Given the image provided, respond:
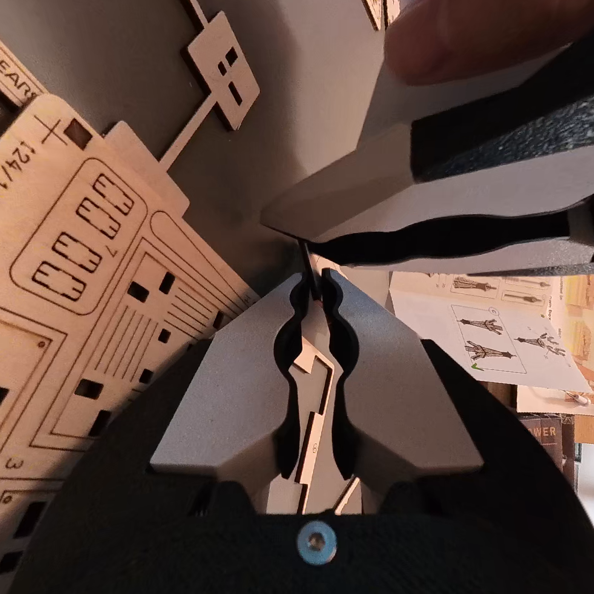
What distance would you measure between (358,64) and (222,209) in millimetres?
177

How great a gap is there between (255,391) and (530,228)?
93 millimetres

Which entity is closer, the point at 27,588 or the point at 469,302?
the point at 27,588

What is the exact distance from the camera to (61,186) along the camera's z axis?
7.1 cm

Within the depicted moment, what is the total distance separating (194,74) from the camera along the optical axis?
0.344 feet

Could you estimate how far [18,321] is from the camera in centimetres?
6.5

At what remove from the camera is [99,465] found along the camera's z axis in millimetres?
65

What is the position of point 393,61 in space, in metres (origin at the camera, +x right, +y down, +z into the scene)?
(0.022, -0.054, 0.079)

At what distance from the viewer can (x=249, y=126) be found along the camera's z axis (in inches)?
5.04

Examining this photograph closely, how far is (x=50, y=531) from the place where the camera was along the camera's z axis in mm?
56

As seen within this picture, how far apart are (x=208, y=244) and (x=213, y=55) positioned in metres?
0.057

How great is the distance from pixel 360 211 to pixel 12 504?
0.318 feet

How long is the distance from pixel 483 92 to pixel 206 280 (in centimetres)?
8.6

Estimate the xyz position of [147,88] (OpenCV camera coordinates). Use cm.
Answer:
(-3.8, -5.3, 9.2)

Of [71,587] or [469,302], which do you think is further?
[469,302]

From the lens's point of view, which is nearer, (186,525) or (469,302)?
(186,525)

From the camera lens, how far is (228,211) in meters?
0.119

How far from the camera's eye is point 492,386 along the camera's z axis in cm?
33.3

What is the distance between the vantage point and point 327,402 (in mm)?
188

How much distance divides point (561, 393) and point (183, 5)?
1.356 feet

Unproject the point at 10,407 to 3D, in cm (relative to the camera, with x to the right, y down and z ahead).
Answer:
(-5.1, 2.0, 6.5)
